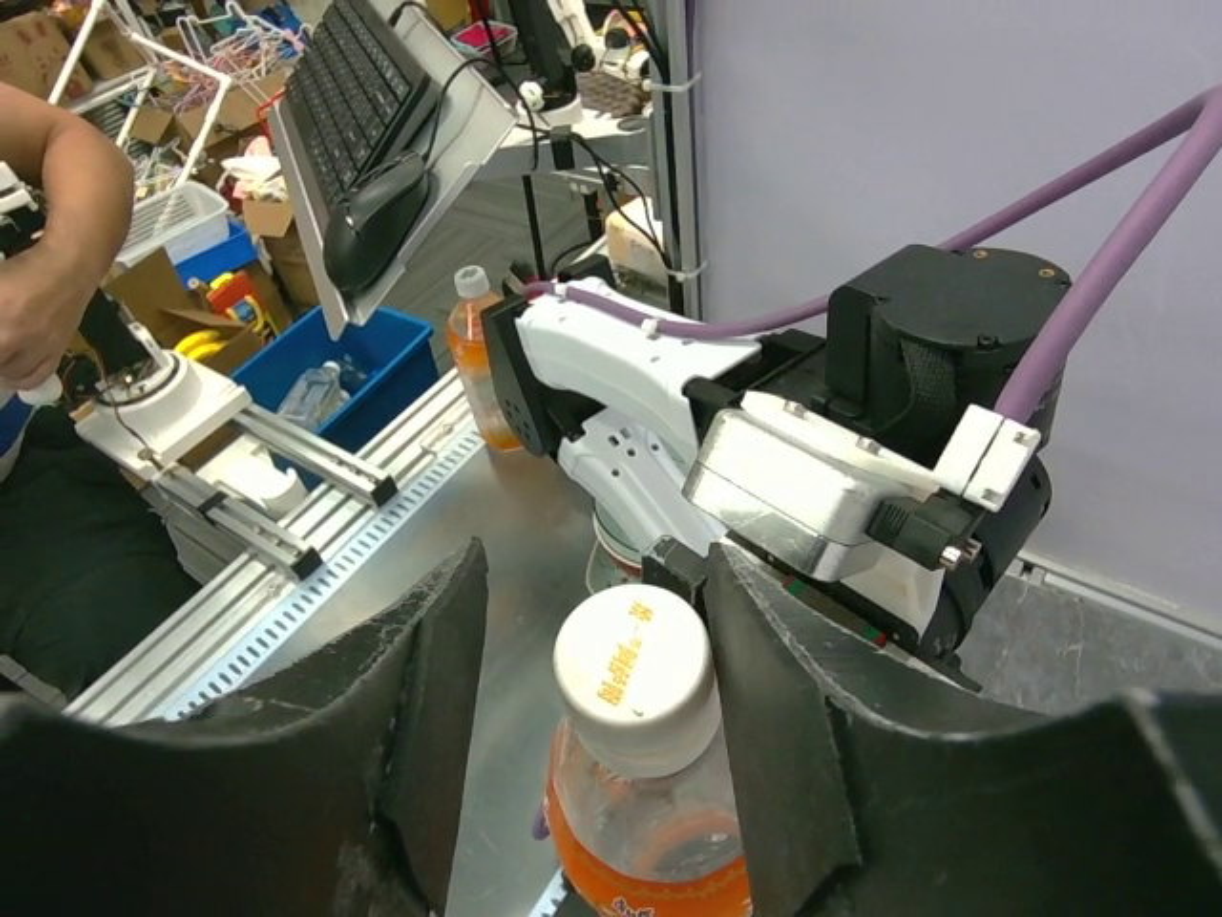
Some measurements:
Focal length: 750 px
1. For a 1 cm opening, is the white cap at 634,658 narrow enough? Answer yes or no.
no
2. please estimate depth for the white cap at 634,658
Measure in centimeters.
13.5 cm
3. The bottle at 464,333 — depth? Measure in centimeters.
73.1 cm
